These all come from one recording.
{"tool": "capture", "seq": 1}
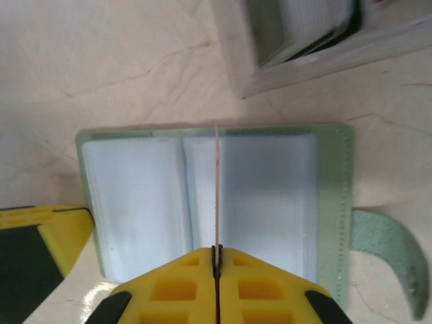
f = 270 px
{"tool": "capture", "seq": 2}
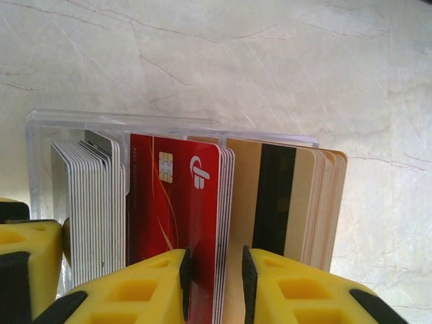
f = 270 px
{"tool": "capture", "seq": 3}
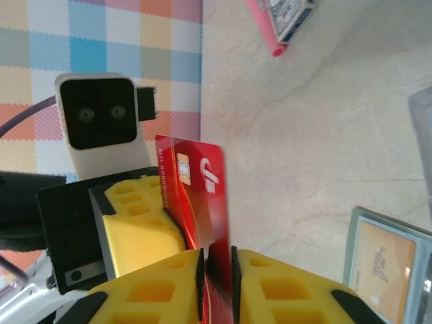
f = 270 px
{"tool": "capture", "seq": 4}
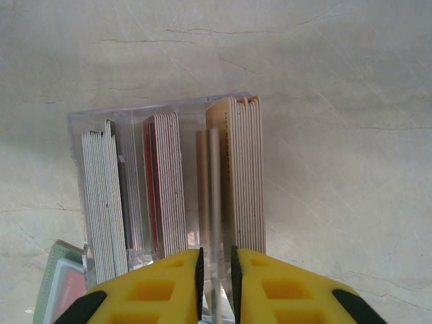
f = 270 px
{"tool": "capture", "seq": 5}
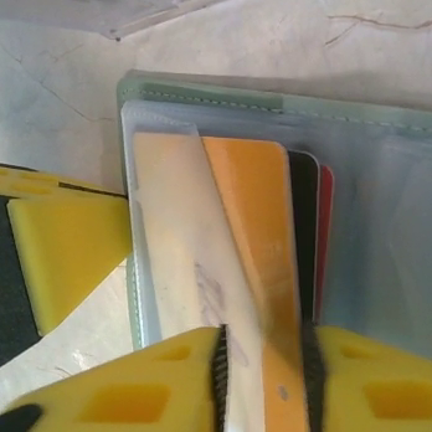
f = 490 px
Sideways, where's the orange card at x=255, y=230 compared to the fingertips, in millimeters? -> Left 2 millimetres.
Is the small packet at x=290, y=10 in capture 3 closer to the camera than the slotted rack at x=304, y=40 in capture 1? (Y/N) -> N.
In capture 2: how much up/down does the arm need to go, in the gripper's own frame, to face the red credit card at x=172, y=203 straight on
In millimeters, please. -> Up 16 millimetres.
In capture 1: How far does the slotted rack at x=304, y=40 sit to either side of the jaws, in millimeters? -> Right 22 millimetres.
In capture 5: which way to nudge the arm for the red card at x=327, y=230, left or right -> Right.
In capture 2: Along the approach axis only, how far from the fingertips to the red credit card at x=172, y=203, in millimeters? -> 13 millimetres.
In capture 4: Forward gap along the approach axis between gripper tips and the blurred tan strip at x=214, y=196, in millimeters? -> 24 millimetres.
